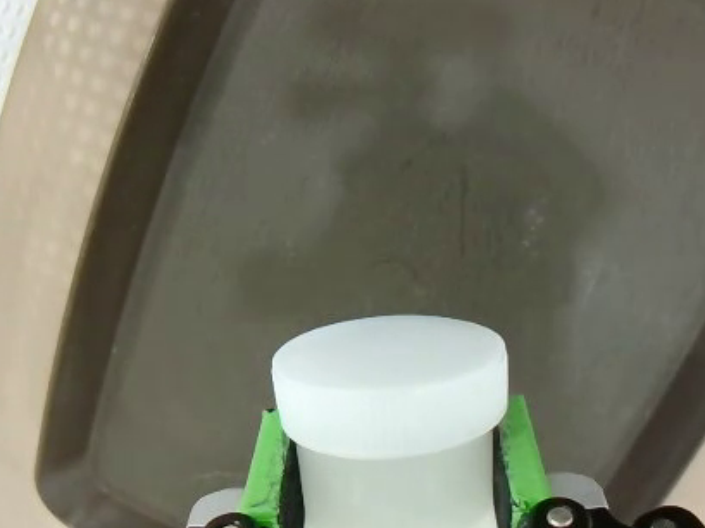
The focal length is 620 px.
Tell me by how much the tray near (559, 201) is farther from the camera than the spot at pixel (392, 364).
Just about 12.2 centimetres.
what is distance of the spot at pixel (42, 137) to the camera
Estimated at 27.8 centimetres.
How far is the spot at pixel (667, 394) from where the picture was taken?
26.0 centimetres, roughly.
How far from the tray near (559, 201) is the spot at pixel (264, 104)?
13.0 centimetres or so.
